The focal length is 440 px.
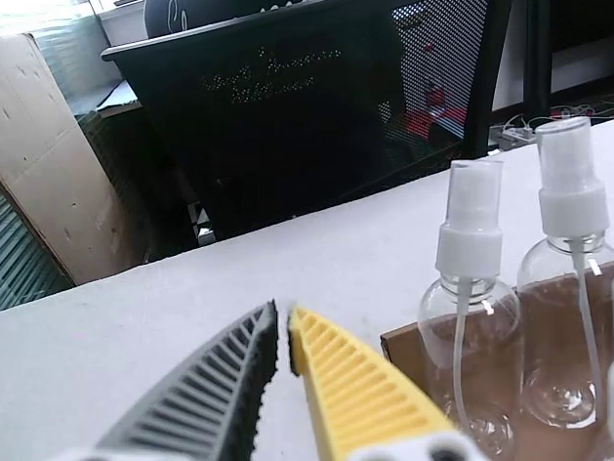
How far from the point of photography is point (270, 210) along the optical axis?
707 mm

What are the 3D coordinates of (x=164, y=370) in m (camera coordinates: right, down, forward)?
(-0.108, 0.106, 0.335)

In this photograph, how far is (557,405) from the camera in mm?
229

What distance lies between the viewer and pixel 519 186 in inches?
16.77

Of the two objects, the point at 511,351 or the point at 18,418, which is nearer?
the point at 511,351

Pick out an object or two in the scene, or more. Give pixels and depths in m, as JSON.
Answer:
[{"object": "dark chair", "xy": [315, 103], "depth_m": 0.599}]

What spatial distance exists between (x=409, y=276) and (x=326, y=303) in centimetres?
7.0

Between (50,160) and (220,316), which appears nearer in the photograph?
(220,316)

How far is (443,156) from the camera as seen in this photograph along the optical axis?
0.697 metres

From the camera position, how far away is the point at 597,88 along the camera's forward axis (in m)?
2.102

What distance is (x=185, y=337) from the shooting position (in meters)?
0.361

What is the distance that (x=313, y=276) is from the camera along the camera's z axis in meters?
0.385

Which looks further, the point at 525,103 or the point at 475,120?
the point at 525,103

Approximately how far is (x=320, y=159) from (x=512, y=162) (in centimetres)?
28.0

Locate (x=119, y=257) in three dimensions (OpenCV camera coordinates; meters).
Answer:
(-0.564, 0.081, 1.332)

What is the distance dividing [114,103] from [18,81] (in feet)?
1.410

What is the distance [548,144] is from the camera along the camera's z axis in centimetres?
17.0

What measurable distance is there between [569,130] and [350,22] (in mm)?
426
